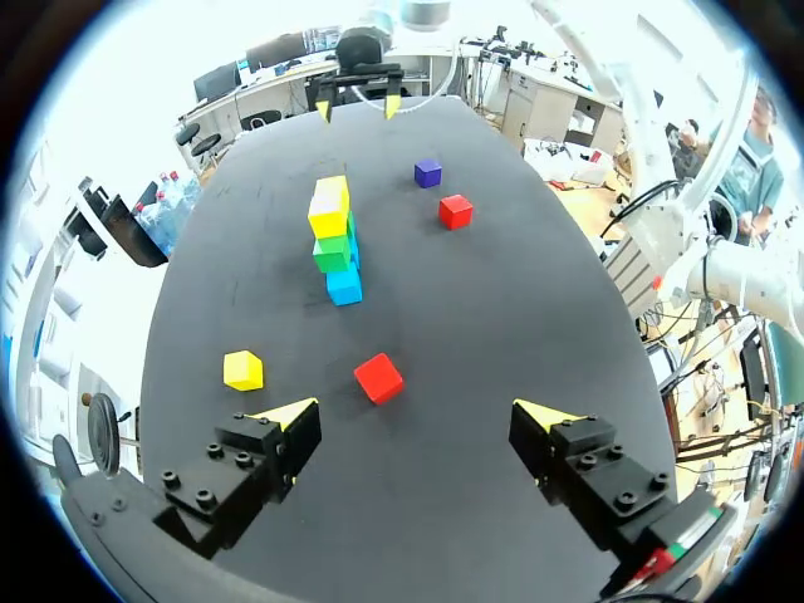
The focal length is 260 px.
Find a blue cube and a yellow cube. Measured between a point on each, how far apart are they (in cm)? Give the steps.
Blue cube: at (344, 289), depth ≈ 24.9 cm
Yellow cube: at (241, 364), depth ≈ 20.5 cm
Offset across the image ≈ 11.8 cm
Depth offset = 24.9 − 20.5 = 4.4 cm
Distance = √(offset across the image² + depth offset²) = √(11.8² + 4.4²) = 12.6 cm
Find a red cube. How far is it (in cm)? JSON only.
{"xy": [378, 377], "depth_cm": 20.5}
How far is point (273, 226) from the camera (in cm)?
33.3
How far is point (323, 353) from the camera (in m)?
0.244
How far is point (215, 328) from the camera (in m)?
0.254
